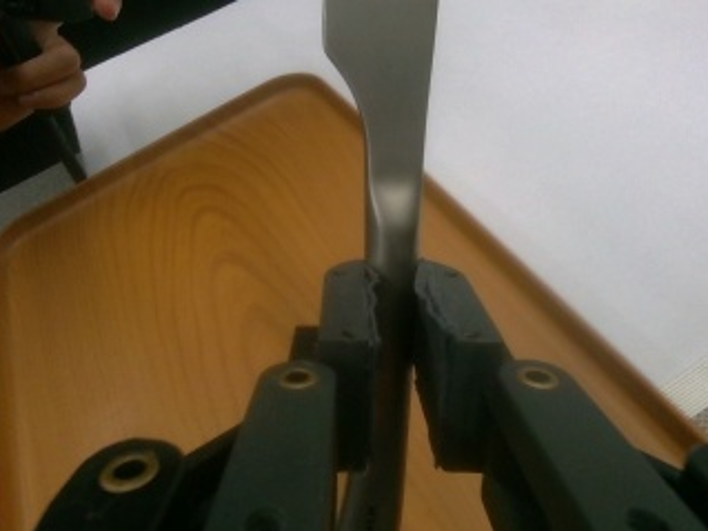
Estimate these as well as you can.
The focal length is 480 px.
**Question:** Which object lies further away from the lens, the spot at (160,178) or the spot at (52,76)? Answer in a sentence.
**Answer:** The spot at (160,178) sits farther back.

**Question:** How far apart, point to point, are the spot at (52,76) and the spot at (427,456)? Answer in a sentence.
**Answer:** The distance is about 30.5 centimeters.

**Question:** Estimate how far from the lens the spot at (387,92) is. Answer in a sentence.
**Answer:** The depth is 7.5 centimeters.

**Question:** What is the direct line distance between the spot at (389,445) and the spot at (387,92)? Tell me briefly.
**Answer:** About 6.4 centimeters.

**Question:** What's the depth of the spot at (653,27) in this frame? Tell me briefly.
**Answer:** Roughly 32.5 centimeters from the viewpoint.

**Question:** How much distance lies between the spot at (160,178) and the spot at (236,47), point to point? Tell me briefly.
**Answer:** Just about 16.3 centimeters.

